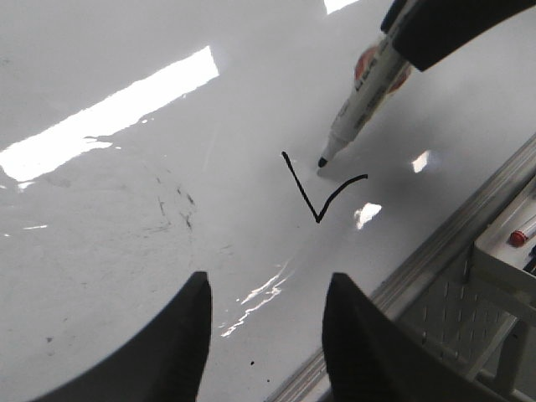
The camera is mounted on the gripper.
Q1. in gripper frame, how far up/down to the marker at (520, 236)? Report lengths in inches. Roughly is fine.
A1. down: 6

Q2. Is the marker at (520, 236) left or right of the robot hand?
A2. right

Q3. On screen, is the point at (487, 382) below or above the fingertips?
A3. below

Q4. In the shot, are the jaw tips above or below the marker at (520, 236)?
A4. below

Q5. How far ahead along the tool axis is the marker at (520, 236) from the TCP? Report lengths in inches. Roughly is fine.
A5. 12

